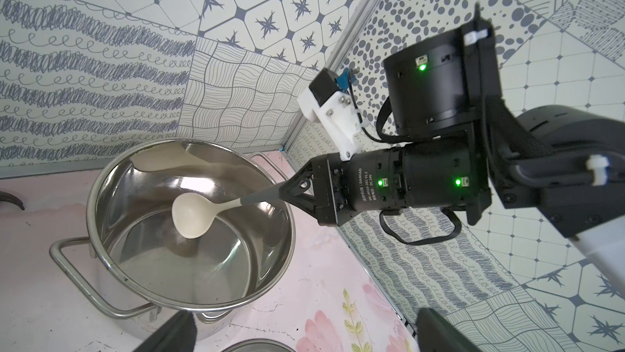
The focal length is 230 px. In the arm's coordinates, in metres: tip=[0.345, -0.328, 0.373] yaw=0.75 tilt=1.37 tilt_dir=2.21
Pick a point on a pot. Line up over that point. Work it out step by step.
Pot: at (209, 274)
Going straight down, the gripper lands: below the picture
Gap right in the picture ≈ -0.021 m
Gap up in the picture ≈ 0.197 m
Picture right, in the arm's axes = (cos(yaw), sin(yaw)) = (cos(0.75), sin(0.75)) = (0.732, 0.682)
Picture up, in the arm's axes = (-sin(yaw), cos(yaw)) = (-0.682, 0.732)
Move = gap right × picture right + gap up × picture up = -0.021 × (0.732, 0.682) + 0.197 × (-0.682, 0.732) = (-0.150, 0.130) m
Target = tip + move = (0.345, -0.328) + (-0.150, 0.130) = (0.195, -0.198) m
Distance to move = √((-0.150)² + 0.130²) = 0.198 m
Lined up before the move (within 0.02 m)? 0.198 ≥ 0.02, so no
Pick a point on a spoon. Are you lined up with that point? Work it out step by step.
Spoon: at (195, 211)
Going straight down, the gripper lands: below the picture
Gap right in the picture ≈ -0.083 m
Gap up in the picture ≈ 0.262 m
Picture right, in the arm's axes = (cos(yaw), sin(yaw)) = (cos(0.75), sin(0.75)) = (0.732, 0.682)
Picture up, in the arm's axes = (-sin(yaw), cos(yaw)) = (-0.682, 0.732)
Move = gap right × picture right + gap up × picture up = -0.083 × (0.732, 0.682) + 0.262 × (-0.682, 0.732) = (-0.239, 0.135) m
Target = tip + move = (0.345, -0.328) + (-0.239, 0.135) = (0.106, -0.193) m
Distance to move = √((-0.239)² + 0.135²) = 0.274 m
Lined up (within 0.02 m)? 0.274 ≥ 0.02, so no
